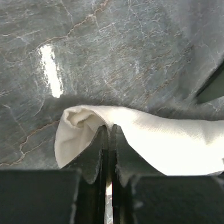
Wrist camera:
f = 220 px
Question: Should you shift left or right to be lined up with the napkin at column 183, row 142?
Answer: right

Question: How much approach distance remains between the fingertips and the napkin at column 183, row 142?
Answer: about 0.6 inches

